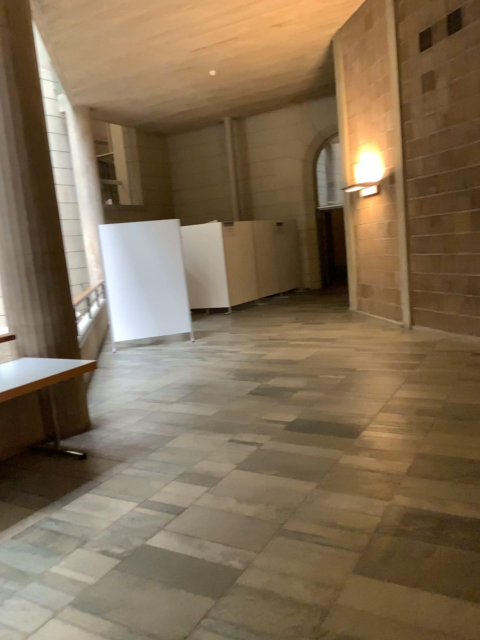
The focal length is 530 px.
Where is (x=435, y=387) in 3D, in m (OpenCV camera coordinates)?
(1.71, 0.61, 4.68)

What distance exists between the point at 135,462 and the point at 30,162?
8.10ft

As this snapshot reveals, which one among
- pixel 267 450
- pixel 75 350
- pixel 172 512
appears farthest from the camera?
pixel 75 350

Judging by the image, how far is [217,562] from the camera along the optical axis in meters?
2.52

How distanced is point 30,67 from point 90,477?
315cm

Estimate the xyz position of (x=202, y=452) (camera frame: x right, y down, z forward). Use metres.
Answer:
(-0.28, 0.97, 3.85)

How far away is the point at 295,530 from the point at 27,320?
2.76 meters

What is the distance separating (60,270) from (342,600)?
10.9ft

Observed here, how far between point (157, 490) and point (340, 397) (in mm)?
2061

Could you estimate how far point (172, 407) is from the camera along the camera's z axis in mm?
4879

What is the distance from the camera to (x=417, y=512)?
2793 mm

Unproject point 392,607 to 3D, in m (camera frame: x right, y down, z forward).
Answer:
(0.60, 1.15, 2.12)

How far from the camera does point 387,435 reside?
3840mm

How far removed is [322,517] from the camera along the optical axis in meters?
2.84

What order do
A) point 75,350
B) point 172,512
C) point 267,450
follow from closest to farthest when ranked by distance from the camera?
point 172,512, point 267,450, point 75,350

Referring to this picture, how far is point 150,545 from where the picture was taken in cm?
271

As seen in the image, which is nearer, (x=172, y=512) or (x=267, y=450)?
(x=172, y=512)

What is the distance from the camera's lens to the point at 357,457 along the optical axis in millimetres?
3539

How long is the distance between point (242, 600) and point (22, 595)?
1.01 m

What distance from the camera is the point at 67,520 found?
3.06 m

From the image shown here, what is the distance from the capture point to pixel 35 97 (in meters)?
4.22
